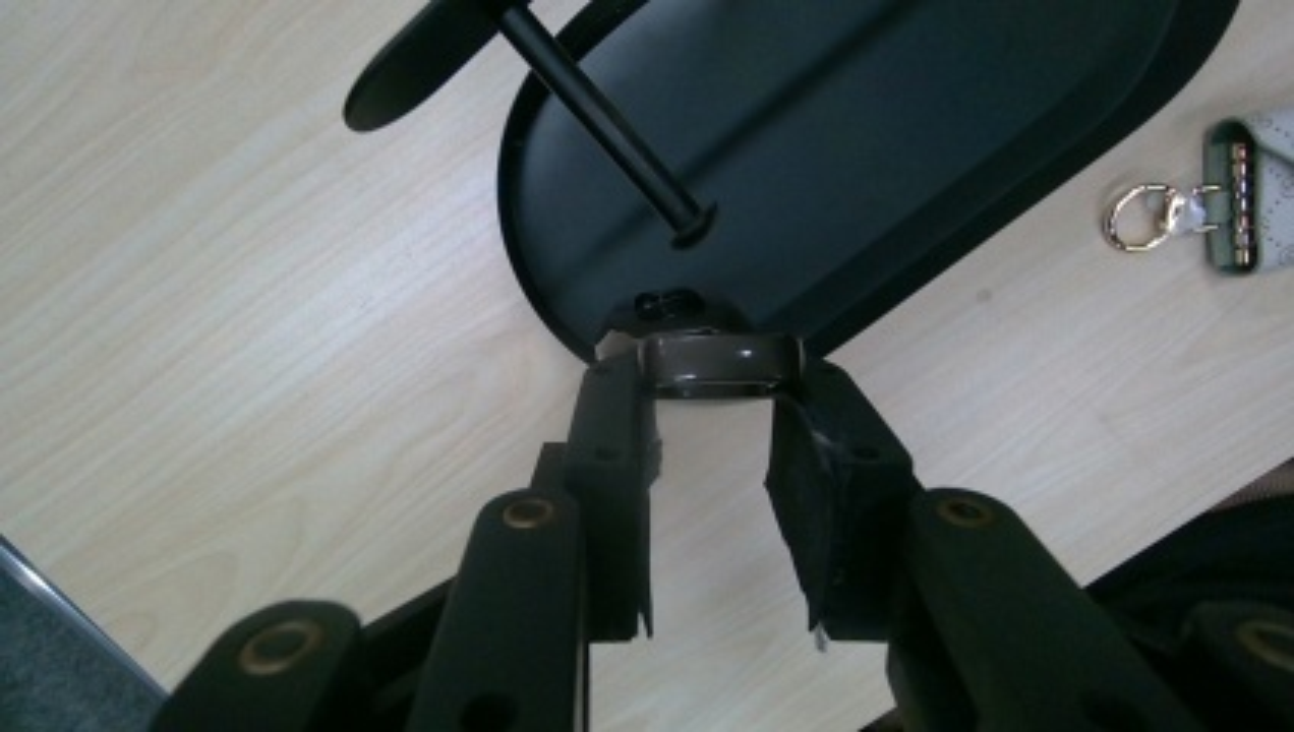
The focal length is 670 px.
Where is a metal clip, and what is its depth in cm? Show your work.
Location: (1179, 221)
Edge pixels: (1106, 218), (1203, 218)
Size in the image = 1203 - 1106 = 97 px
Physical size: about 3.7 cm
Distance from the camera = focal length * physical size / size in the image = 670 * 3.7 / 97 = 25.6 cm
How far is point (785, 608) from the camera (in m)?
0.309
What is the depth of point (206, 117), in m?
0.252
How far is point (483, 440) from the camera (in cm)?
28.5
